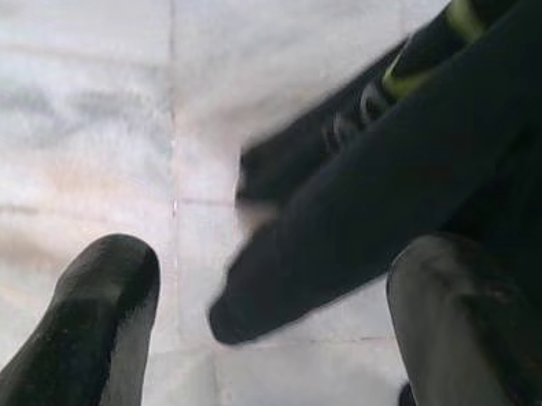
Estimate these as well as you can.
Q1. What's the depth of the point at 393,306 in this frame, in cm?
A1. 10.9 cm.

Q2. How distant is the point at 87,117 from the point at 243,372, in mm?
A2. 379 mm.

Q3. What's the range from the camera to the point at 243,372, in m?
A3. 0.651 m.

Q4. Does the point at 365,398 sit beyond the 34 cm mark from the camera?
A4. Yes.

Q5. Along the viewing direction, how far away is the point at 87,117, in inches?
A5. 27.8 in.

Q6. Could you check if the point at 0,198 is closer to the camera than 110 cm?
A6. Yes.

